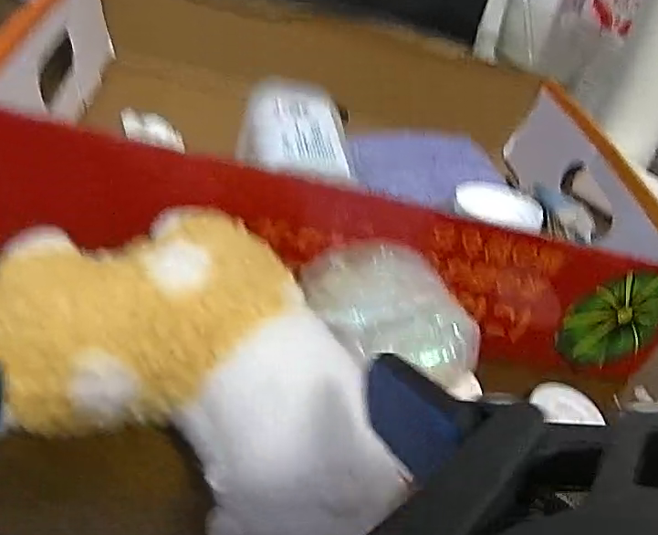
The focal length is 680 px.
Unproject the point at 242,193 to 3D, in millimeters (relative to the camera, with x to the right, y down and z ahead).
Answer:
(-30, -26, 233)

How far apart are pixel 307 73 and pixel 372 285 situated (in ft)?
0.839

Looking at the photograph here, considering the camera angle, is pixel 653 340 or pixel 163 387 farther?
pixel 653 340

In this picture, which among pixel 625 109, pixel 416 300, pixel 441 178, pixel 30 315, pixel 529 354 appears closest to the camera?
pixel 30 315

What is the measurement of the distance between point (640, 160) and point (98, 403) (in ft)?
1.638

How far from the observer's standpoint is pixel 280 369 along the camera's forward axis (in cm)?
18.8

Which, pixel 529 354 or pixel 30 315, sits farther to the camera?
pixel 529 354

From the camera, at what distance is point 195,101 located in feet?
1.366

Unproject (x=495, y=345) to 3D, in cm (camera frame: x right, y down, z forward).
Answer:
(7.4, 3.5, 29.5)

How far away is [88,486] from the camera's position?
19.1cm

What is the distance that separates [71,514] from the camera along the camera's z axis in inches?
7.15

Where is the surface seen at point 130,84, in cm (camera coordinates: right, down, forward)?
(-12.4, -11.6, 40.6)

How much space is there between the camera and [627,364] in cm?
31.4

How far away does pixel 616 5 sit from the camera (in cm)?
54.5

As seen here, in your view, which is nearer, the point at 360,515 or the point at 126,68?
the point at 360,515

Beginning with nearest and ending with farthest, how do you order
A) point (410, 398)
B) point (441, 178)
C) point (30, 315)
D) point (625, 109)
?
point (410, 398) < point (30, 315) < point (441, 178) < point (625, 109)

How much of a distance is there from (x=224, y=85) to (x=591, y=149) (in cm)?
24.5

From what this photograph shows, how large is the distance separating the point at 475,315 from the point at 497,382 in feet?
0.113

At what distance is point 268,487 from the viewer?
16.9 cm

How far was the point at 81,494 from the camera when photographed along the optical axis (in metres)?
0.188

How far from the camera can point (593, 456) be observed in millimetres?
92

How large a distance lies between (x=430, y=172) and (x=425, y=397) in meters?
0.248

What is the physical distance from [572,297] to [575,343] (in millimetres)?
31
